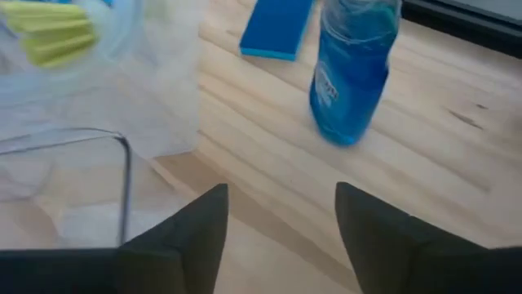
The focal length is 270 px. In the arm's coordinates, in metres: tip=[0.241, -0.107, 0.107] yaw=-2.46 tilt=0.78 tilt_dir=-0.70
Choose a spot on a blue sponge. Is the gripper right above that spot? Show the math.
Blue sponge: pixel (274, 32)
Going straight down, the gripper lands at: (298, 228)
Offset right in the image ≈ -0.014 m
Offset up in the image ≈ 0.207 m
Image right, in the arm's axes = (cos(yaw), sin(yaw)) = (cos(-2.46), sin(-2.46)) = (-0.777, -0.630)
Image up, in the arm's axes = (-sin(yaw), cos(yaw)) = (0.630, -0.777)
Move = offset right · image right + offset up · image up = -0.014 · (-0.777, -0.630) + 0.207 · (0.630, -0.777) = (0.141, -0.152) m
Goal = tip + move = (0.241, -0.107) + (0.141, -0.152) = (0.382, -0.259) m
Length of the move = √(0.141² + (-0.152)²) = 0.207 m
Lined up (within 0.02 m)? 0.207 ≥ 0.02, so no
